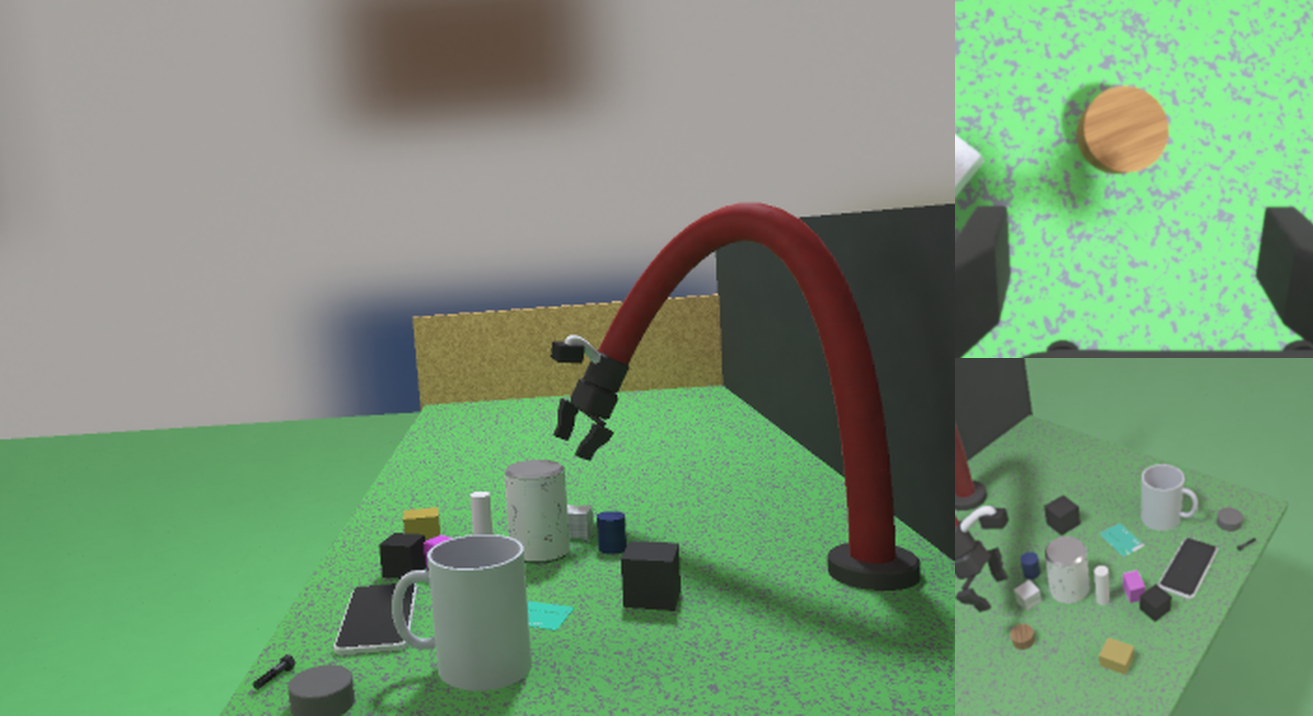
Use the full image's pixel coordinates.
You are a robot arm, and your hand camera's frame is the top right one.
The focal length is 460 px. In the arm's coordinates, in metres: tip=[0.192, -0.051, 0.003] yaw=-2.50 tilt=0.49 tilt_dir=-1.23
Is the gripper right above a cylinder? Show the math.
Cylinder: at (1122, 130)
Going straight down, the gripper lands at: (1079, 222)
Error right in the image ≈ 0.016 m
Error up in the image ≈ 0.041 m
Image right, in the arm's axes = (cos(yaw), sin(yaw)) = (cos(-2.50), sin(-2.50)) = (-0.801, -0.598)
Image up, in the arm's axes = (-sin(yaw), cos(yaw)) = (0.598, -0.801)
Move = error right · image right + error up · image up = 0.016 · (-0.801, -0.598) + 0.041 · (0.598, -0.801) = (0.012, -0.042) m
New position = tip + move = (0.192, -0.051) + (0.012, -0.042) = (0.204, -0.093) m
Distance to move = √(0.012² + (-0.042)²) = 0.044 m
Lined up (within 0.02 m)? 0.044 ≥ 0.02, so no
